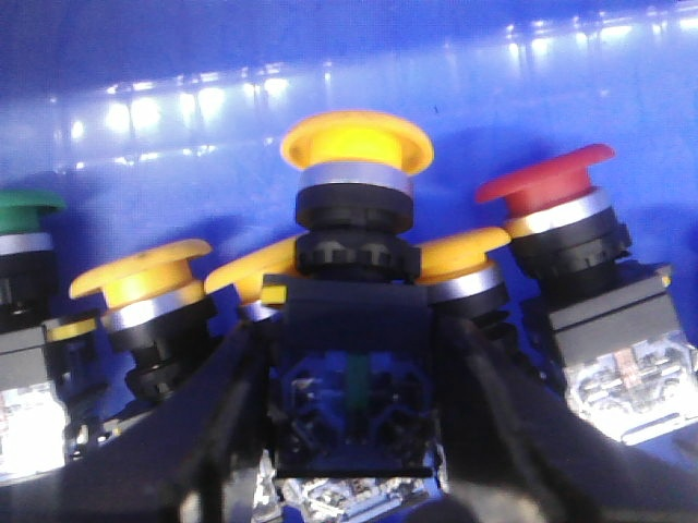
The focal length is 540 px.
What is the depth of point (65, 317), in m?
0.145
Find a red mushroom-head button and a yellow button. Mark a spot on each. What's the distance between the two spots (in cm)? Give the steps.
Red mushroom-head button: pixel (537, 187), depth: about 14.1 cm
Yellow button: pixel (376, 136), depth: about 12.2 cm
Gap across the image: about 4.4 cm
Depth gap = 14.1 - 12.2 = 1.9 cm
Distance = sqrt(gap across the image^2 + depth gap^2) = sqrt(4.4^2 + 1.9^2) = 4.8 cm
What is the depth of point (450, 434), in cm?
10.1
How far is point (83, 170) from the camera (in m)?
0.171
